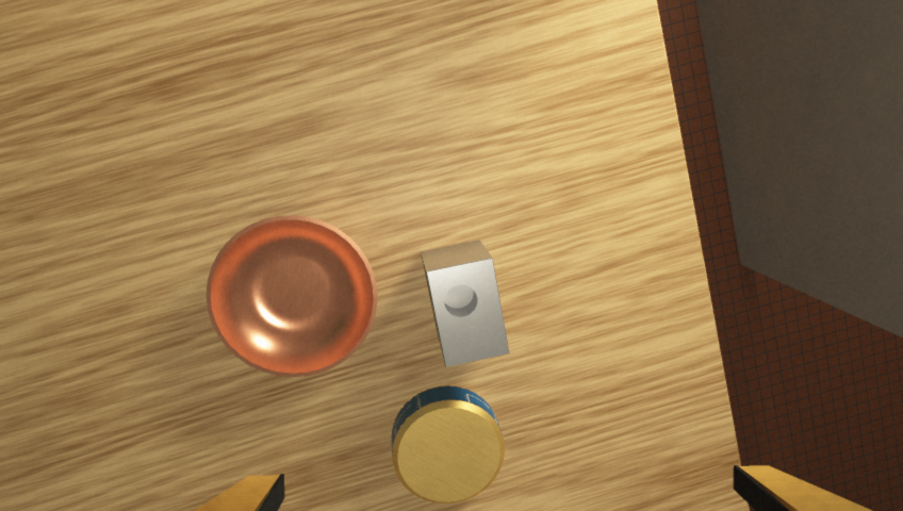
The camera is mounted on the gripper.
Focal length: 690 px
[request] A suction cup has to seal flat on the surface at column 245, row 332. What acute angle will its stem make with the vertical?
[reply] 49°
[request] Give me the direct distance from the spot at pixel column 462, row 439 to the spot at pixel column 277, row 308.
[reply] 16.8 centimeters
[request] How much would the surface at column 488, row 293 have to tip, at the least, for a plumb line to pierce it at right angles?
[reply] 0°
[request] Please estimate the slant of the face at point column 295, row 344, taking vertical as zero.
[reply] 52°
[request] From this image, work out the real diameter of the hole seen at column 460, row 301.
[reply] 2.2 centimeters
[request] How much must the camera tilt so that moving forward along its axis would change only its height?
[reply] 14°
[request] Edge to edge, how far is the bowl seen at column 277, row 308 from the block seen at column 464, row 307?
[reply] 3.5 centimeters
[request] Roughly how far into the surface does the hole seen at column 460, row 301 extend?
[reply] 2.0 centimeters
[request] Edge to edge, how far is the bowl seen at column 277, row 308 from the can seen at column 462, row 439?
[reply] 6.4 centimeters
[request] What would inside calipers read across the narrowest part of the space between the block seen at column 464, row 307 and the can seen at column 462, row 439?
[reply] 3.8 centimeters
